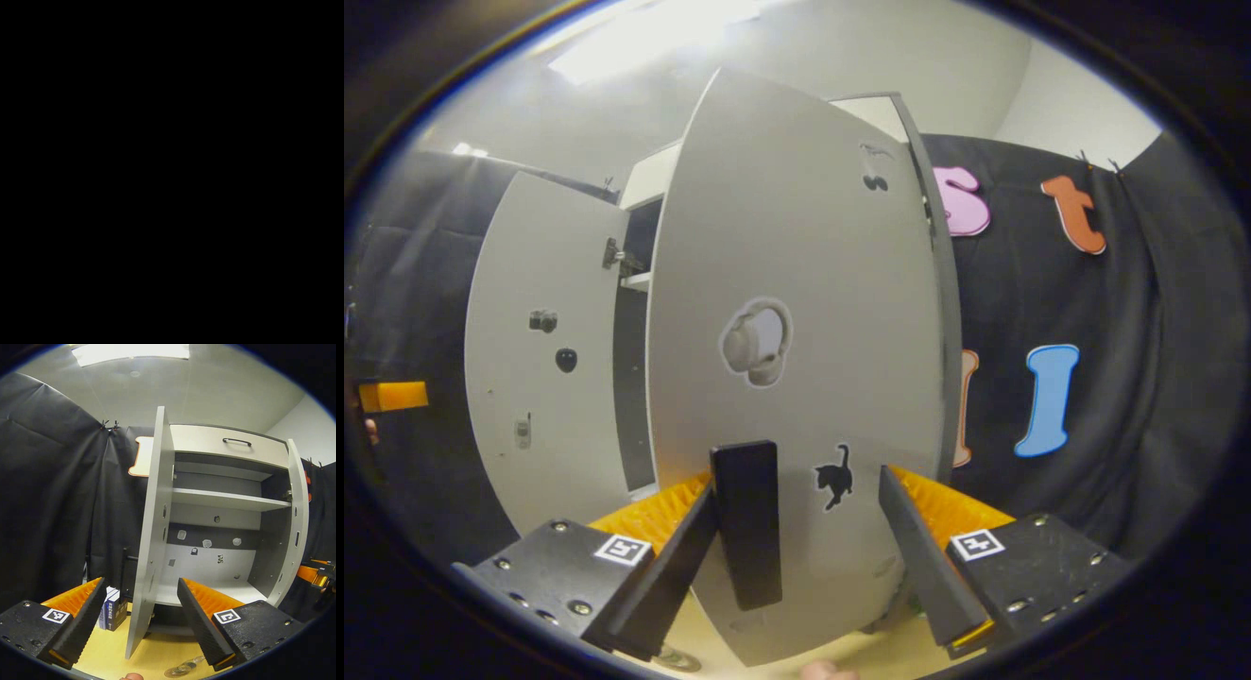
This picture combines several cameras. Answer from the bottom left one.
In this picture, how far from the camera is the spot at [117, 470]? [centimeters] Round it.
77 centimeters.

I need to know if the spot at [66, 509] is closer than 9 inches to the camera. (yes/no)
No.

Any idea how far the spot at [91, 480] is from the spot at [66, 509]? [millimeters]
226 millimeters.

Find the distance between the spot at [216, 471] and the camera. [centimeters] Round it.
64 centimeters.

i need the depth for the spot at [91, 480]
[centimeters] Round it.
67 centimeters.

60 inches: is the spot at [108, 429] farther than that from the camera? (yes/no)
No.

